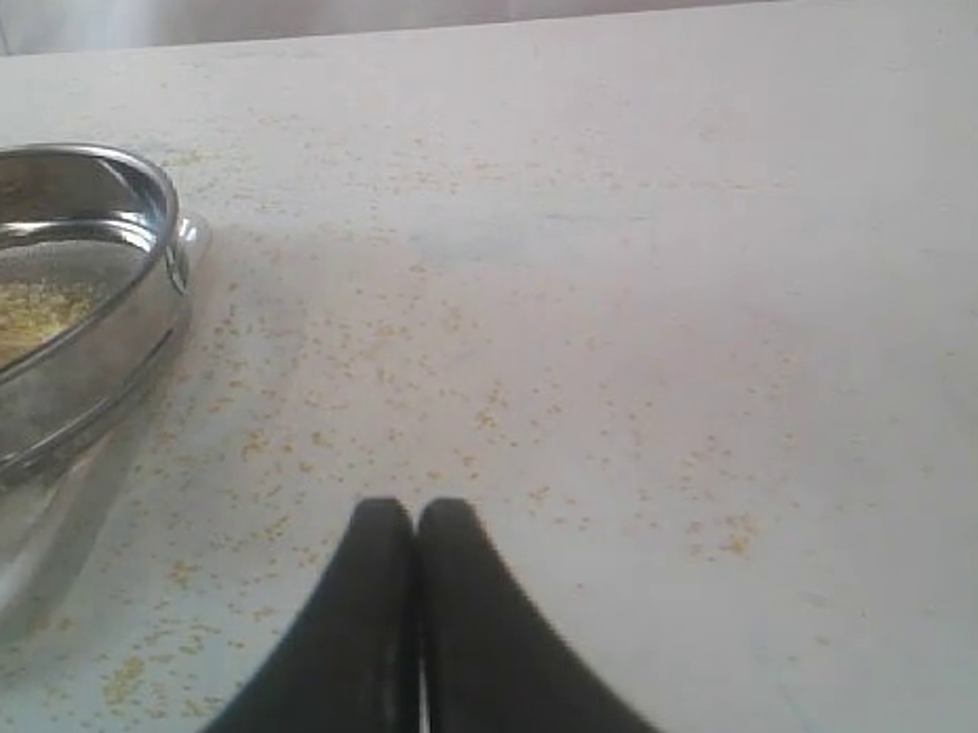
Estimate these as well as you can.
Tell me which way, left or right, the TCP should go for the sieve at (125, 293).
left
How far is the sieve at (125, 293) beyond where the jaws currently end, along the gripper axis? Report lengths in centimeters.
24.9
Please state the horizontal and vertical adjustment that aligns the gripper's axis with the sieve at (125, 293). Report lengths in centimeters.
9.4 left and 5.2 down
